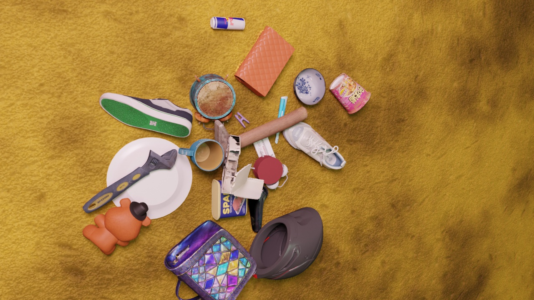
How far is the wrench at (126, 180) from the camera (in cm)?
99.9
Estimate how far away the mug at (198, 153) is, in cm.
105.1
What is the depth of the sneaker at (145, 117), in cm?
100.2
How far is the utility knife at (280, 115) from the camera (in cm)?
120.0
